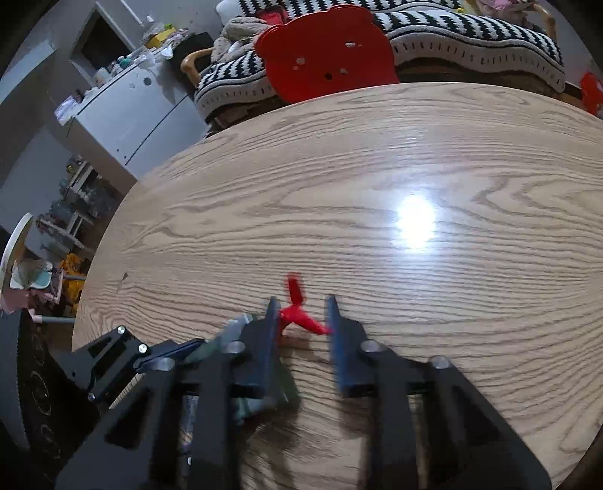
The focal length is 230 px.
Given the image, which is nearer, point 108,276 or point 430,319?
point 430,319

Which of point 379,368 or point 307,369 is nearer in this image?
point 379,368

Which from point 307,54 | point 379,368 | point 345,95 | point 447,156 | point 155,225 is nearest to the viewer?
point 379,368

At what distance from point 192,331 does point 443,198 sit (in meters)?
0.228

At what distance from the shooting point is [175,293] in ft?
0.685

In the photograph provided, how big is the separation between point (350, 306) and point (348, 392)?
0.073 m

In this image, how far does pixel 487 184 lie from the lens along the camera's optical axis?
13.0 cm

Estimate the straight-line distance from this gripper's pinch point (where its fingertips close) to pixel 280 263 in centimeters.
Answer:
5.3

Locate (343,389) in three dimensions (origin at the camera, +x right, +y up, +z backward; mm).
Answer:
(14, -47, -66)

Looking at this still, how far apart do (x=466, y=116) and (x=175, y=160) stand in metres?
0.501

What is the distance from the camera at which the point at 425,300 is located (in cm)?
11.8

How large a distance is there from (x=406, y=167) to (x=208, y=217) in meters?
0.207

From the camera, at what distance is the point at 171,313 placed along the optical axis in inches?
7.75

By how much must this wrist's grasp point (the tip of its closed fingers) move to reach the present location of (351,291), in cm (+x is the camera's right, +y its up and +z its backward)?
(2.9, 0.9, -1.1)

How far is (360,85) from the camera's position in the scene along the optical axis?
48.9 cm

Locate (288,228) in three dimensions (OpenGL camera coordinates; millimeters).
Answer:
(-11, 15, -186)

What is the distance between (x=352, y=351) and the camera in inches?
3.15

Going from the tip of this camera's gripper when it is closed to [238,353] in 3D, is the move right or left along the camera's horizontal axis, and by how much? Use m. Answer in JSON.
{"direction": "left", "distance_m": 0.025}

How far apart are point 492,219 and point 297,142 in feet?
0.691

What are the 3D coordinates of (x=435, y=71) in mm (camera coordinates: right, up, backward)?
(450, 593, -508)

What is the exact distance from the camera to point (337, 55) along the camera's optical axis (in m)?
0.440

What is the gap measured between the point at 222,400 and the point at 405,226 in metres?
0.143

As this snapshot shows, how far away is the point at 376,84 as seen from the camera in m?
0.478

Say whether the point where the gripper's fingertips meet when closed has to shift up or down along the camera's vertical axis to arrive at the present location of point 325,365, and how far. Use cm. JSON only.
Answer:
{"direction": "down", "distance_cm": 3.3}

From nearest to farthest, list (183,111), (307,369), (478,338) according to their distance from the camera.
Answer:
1. (478,338)
2. (307,369)
3. (183,111)

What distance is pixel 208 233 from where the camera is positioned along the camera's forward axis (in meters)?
0.228
